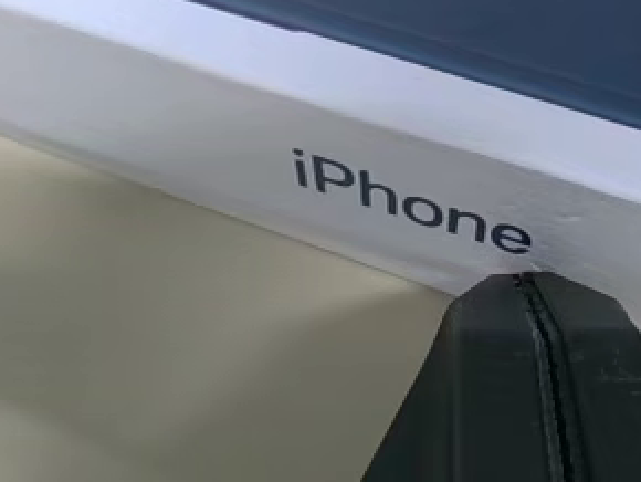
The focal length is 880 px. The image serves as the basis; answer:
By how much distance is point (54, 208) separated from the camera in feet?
0.400

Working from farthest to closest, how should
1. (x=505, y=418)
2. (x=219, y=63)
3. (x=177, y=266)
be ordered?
(x=177, y=266), (x=219, y=63), (x=505, y=418)

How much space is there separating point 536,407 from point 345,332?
0.159 ft

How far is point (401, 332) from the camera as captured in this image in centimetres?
11.2

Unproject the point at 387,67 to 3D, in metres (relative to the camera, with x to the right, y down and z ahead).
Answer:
(0.007, -0.017, 0.086)

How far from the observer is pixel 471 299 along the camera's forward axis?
0.269ft

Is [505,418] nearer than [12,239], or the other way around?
[505,418]

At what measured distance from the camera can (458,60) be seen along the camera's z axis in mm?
86

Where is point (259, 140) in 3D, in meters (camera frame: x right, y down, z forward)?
(-0.006, -0.011, 0.095)

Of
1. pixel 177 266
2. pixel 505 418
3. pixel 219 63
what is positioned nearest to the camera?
pixel 505 418

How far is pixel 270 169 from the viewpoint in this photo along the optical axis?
0.328 ft

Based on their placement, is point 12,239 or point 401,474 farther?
point 12,239

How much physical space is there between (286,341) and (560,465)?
56 millimetres

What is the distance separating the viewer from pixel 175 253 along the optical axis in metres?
0.119

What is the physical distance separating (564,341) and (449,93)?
27mm

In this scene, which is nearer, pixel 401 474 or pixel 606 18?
pixel 401 474

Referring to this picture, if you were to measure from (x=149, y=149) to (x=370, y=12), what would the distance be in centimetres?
3.4

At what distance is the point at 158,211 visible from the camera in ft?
0.392

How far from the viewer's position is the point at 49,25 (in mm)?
95

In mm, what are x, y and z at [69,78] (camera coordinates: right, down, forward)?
(-28, -18, 102)

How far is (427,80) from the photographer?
0.280ft

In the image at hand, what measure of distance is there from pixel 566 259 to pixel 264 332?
0.138ft
